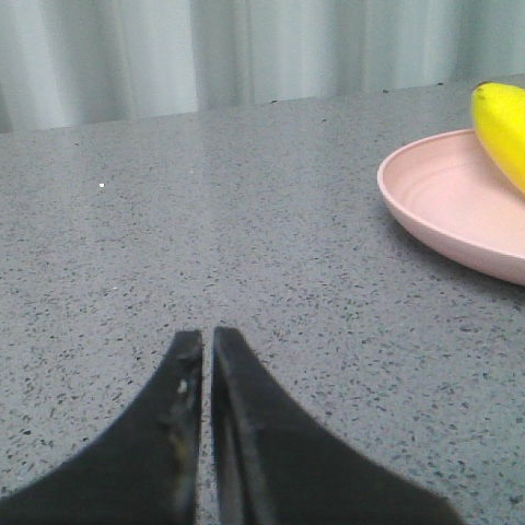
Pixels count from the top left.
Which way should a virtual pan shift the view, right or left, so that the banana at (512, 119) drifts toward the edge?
left
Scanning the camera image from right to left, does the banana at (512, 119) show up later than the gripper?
no
